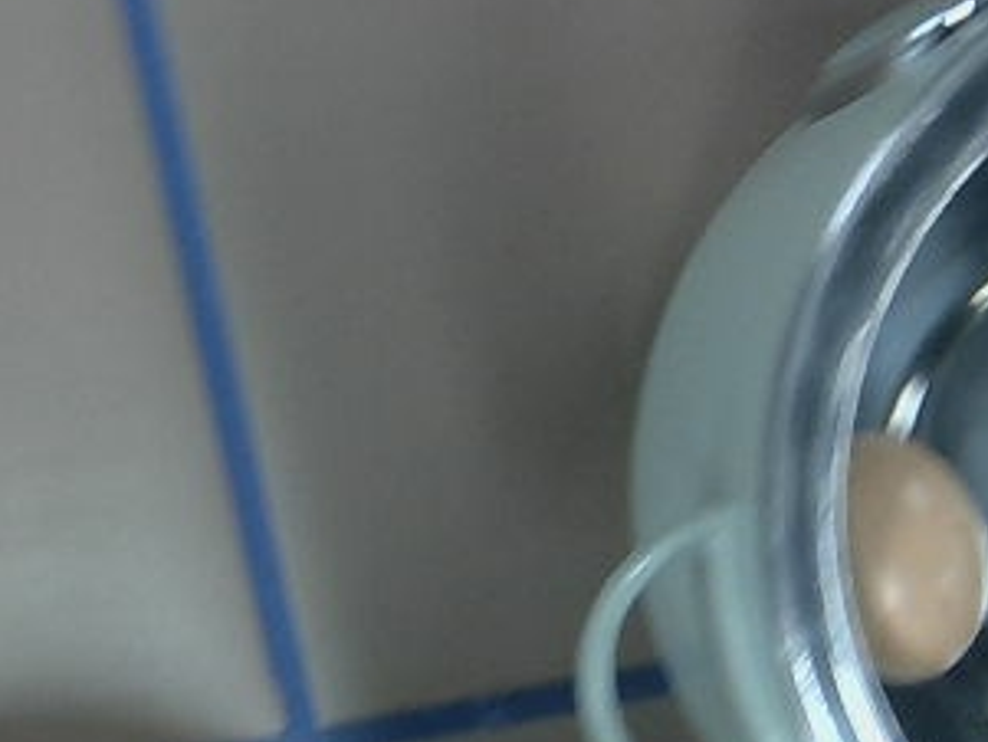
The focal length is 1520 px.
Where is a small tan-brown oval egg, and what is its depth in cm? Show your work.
Location: (917, 526)
Edges: (919, 444), (919, 681)
Apparent size = 681 - 444 = 237 px
Real size ≈ 5.6 cm
Depth = focal length · real size / apparent size = 1520 · 5.6 / 237 = 35.9 cm
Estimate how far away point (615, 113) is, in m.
0.429
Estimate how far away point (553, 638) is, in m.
0.442
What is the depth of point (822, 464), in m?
0.306
